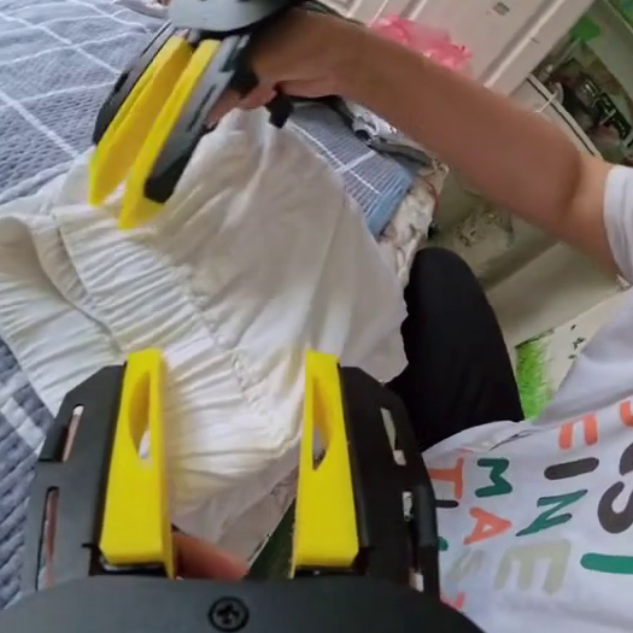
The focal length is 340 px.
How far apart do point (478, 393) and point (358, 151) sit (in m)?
0.45

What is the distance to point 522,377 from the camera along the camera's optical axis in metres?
1.30

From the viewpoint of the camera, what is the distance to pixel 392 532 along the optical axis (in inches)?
2.61

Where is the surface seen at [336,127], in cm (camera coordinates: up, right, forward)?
(36.1, 5.3, 60.9)

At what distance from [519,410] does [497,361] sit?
0.08m

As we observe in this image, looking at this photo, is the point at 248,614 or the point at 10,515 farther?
the point at 10,515

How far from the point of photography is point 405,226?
1.768ft

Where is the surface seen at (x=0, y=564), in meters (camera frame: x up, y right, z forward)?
(-0.120, -0.146, 0.084)

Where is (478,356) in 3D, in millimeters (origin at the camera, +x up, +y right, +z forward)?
(-48, 219, 437)

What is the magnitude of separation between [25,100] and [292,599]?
485 mm

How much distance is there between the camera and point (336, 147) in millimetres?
550

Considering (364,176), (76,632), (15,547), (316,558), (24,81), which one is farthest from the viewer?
(364,176)

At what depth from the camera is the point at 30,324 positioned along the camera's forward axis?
142 millimetres

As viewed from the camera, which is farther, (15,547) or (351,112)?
(351,112)

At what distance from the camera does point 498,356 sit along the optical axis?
45.5 cm

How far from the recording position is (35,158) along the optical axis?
220 mm

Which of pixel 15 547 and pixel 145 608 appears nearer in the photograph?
pixel 145 608

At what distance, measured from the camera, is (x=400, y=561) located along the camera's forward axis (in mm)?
60

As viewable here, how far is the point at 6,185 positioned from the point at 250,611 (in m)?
0.33

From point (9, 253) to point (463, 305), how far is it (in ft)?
1.67

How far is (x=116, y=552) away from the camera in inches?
1.91

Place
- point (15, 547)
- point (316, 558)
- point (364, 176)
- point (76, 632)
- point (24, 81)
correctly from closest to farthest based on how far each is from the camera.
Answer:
1. point (76, 632)
2. point (316, 558)
3. point (15, 547)
4. point (24, 81)
5. point (364, 176)

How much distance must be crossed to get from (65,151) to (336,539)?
14.31 inches
